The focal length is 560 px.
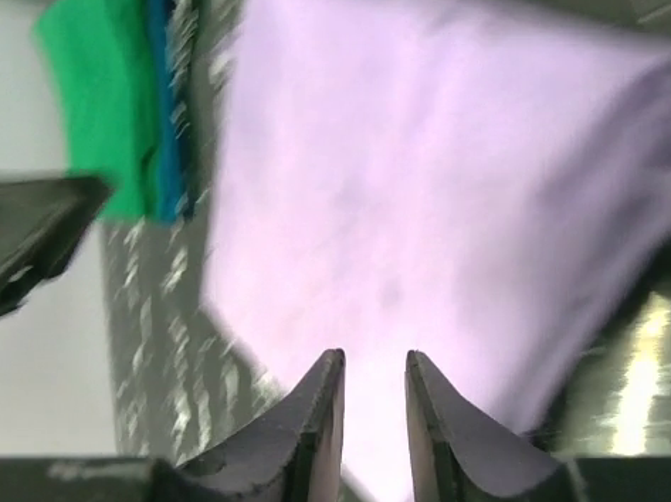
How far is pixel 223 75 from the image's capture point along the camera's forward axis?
400 mm

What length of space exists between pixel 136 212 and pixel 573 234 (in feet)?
1.38

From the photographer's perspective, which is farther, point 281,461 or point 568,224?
point 568,224

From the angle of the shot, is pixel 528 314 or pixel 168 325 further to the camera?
pixel 168 325

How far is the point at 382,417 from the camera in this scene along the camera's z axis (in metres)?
0.24

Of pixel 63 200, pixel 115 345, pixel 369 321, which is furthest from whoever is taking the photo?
pixel 115 345

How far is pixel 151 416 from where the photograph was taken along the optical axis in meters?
0.63

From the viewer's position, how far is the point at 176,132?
1.555 feet

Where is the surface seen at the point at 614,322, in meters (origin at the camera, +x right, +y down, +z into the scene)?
(0.096, 0.025, 0.183)

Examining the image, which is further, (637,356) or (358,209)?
(358,209)

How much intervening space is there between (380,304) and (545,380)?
7.6cm

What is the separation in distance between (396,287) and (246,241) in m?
0.13

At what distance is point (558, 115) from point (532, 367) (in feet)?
0.27

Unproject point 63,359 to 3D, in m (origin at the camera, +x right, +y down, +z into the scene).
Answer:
(-0.350, 0.141, 0.734)

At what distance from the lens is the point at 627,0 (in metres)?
0.17

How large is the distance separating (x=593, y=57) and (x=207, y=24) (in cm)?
31.8

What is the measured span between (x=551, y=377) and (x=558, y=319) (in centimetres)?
2.3

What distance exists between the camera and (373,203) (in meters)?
0.23

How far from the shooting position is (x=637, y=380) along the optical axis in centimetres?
17.7

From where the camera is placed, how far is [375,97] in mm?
230

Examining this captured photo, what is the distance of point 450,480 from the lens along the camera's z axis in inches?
3.12

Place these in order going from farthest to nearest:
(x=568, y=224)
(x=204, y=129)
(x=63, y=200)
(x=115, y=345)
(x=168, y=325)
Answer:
(x=115, y=345) > (x=168, y=325) > (x=204, y=129) > (x=63, y=200) > (x=568, y=224)

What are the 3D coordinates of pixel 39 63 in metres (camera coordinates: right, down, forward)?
(-0.331, -0.210, 0.663)
